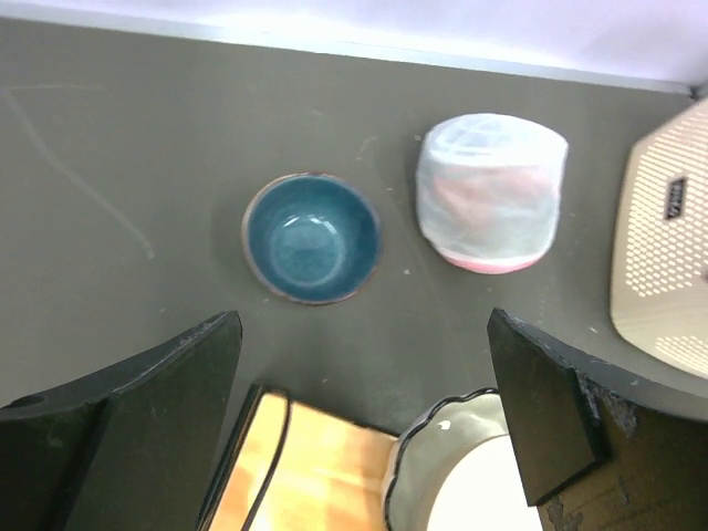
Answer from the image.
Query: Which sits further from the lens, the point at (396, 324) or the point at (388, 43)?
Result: The point at (388, 43).
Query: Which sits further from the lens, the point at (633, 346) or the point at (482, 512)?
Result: The point at (633, 346).
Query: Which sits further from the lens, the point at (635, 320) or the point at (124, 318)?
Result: The point at (635, 320).
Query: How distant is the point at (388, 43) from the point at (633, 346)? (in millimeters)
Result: 540 millimetres.
